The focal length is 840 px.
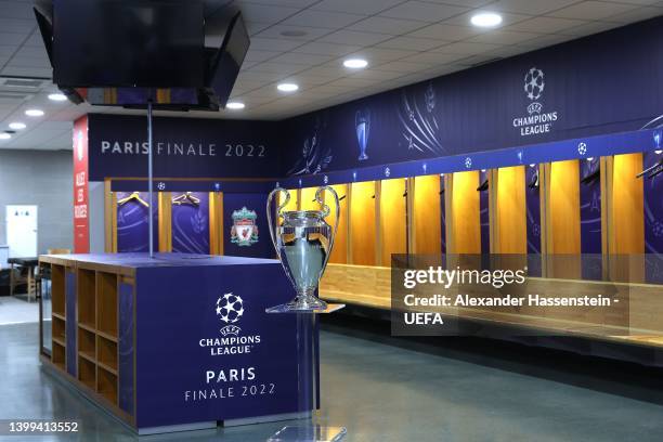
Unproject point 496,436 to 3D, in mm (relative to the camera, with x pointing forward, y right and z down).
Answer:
(5375, 1055, 1373)

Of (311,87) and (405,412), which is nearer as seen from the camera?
(405,412)

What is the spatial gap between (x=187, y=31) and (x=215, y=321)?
92.1 inches

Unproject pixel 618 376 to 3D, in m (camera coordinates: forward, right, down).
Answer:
(7.23, 2.46, 1.34)

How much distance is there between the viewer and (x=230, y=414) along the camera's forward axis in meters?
5.62

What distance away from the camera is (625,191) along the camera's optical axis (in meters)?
7.32

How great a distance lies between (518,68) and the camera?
341 inches

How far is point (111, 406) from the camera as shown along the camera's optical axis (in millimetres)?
6016

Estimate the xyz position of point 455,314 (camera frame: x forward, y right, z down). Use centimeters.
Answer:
(865, 127, 96)

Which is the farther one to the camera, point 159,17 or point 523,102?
point 523,102

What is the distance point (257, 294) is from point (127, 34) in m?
2.28

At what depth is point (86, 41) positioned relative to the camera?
248 inches

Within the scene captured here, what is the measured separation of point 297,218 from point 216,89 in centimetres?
326

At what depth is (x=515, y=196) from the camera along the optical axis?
8.62 meters

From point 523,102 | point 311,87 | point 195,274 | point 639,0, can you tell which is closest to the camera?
point 195,274

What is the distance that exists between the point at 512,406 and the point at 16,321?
27.4ft

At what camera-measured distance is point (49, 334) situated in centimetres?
810

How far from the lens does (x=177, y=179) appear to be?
12.8 meters

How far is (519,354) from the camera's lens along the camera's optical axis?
8.43m

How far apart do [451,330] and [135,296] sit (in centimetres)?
414

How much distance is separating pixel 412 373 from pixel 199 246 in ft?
20.3

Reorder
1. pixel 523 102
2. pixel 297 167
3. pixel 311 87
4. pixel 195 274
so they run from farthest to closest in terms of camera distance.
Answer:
1. pixel 297 167
2. pixel 311 87
3. pixel 523 102
4. pixel 195 274

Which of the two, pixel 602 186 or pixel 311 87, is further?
pixel 311 87
